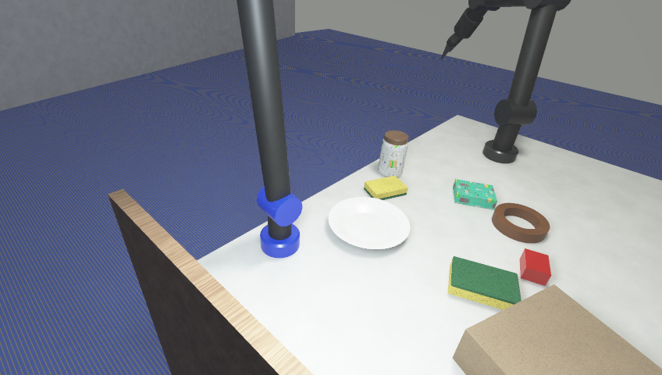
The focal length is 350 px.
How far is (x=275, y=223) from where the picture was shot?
62.9 centimetres

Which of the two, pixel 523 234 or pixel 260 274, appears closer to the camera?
pixel 260 274

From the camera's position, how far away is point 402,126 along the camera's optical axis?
2.794 m

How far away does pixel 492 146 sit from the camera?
105.6 centimetres

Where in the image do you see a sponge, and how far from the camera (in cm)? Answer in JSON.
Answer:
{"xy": [483, 283], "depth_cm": 60.4}

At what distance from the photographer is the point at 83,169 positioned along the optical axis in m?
1.977

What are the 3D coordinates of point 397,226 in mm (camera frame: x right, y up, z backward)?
(143, -85, -744)

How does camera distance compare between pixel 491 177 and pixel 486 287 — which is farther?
pixel 491 177

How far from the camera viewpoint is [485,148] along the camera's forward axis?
106.7 cm

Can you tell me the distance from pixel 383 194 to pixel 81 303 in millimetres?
1184

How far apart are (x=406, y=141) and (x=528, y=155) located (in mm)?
492

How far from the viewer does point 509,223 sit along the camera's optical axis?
29.80 inches

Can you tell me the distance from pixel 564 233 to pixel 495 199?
15.9 centimetres

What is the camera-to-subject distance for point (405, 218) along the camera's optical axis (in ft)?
2.478

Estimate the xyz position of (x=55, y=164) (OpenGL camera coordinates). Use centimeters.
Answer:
(-159.0, 13.3, -200.5)

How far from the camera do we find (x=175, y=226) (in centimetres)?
162.9

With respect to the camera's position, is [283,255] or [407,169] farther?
[407,169]

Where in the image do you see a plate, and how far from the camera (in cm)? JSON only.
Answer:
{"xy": [369, 223], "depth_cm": 75.9}

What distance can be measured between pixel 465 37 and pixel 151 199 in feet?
5.319

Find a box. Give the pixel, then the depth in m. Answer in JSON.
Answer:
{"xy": [474, 194], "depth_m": 0.838}
